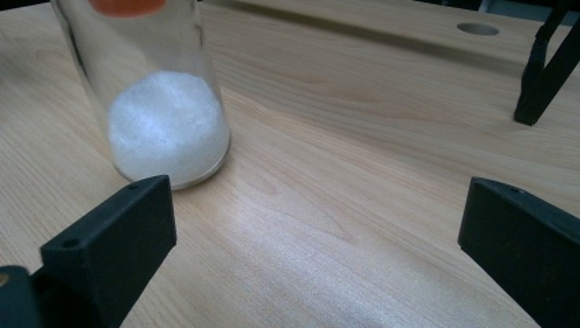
[request] Between the spot at (178, 100) and the spot at (551, 275), which is at greater depth?
[reply] spot at (178, 100)
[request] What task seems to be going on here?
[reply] Possibly reaching for a container
[request] Give the depth of the jar @ (160, 96) relative to the camera. Measure in mm. No need to be exact.
[reply] 184
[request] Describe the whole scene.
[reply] A pale wood-grain tabletop fills most of the view, with two black gripper jaws at the lower left and right. At the upper left is a transparent container with a white mass at the bottom and something orange-red near the top of the frame. A round hole in the surface and a black, leg-like object can be seen at the upper right.
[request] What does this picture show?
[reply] A clear container with something white inside stands on a light wood-grain surface, seen between the two dark jaws of a gripper.
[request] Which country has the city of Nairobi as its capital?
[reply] Kenya
